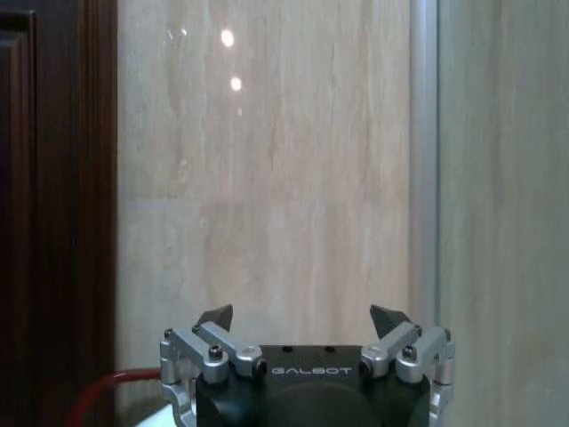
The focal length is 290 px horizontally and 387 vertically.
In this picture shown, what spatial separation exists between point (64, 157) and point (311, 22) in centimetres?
49.3

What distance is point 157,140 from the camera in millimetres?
469

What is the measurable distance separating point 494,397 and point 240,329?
47.3cm

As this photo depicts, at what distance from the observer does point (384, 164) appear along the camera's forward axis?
0.51 meters

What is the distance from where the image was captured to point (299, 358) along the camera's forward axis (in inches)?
5.36

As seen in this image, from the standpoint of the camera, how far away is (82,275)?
43.7 centimetres

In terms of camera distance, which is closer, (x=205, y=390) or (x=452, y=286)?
(x=205, y=390)

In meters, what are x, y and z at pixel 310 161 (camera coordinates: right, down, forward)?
(0.038, -0.071, 0.495)

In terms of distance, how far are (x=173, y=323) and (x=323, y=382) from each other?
16.19 inches

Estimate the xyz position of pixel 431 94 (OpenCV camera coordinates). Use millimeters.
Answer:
(240, -154, 485)

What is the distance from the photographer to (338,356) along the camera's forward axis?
5.44 inches

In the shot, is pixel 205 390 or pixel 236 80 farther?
pixel 236 80

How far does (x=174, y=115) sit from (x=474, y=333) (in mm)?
600

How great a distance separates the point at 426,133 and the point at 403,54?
120 mm

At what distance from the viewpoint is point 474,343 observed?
526mm

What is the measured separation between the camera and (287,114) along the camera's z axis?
492 millimetres

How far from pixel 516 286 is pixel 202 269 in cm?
57.2

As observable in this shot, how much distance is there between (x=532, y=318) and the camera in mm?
539

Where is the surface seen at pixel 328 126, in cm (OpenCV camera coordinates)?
(6.9, -11.7, 49.9)

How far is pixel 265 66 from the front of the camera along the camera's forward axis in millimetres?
488
